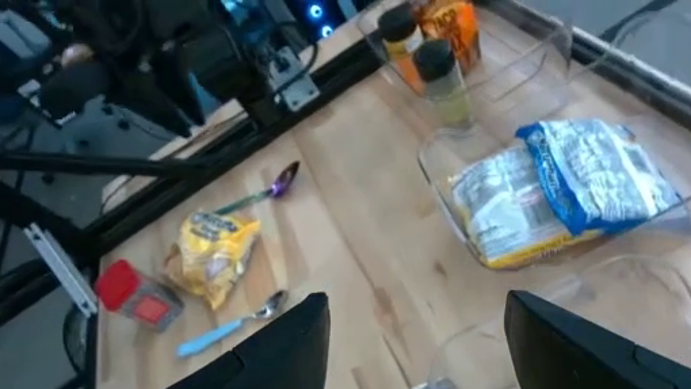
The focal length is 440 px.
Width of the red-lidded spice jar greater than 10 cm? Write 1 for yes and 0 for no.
0
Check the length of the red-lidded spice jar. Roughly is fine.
10 cm
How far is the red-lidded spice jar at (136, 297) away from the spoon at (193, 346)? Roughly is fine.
9 cm
